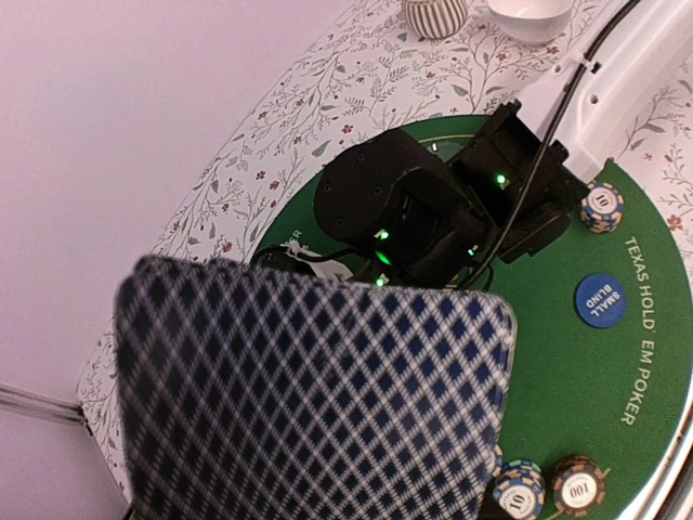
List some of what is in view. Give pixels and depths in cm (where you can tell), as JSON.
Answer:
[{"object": "white bowl", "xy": [531, 13]}, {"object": "gripped card", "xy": [314, 401], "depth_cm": 5.0}, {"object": "blue button", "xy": [600, 298], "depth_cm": 26.1}]

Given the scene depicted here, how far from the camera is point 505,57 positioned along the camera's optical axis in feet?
1.39

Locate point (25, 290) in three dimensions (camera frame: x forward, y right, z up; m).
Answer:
(0.417, -0.487, -0.054)

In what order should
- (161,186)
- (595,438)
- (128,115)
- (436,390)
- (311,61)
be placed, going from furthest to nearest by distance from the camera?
(311,61), (161,186), (128,115), (595,438), (436,390)

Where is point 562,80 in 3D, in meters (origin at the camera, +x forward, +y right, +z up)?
(0.176, 0.130, 0.104)

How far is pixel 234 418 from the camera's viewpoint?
0.158 feet

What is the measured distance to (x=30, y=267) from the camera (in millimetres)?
416

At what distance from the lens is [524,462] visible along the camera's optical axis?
9.26 inches

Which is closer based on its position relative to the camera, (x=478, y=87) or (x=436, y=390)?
(x=436, y=390)

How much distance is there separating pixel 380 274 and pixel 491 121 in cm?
12.9

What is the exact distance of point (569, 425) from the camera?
234 mm

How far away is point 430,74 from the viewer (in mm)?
468

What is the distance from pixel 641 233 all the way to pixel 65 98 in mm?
696

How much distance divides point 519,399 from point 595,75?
242 millimetres

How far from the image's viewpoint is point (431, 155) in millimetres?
191

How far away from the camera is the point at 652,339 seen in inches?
8.96

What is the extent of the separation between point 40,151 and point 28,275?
0.616 feet

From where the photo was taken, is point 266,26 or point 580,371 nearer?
point 580,371
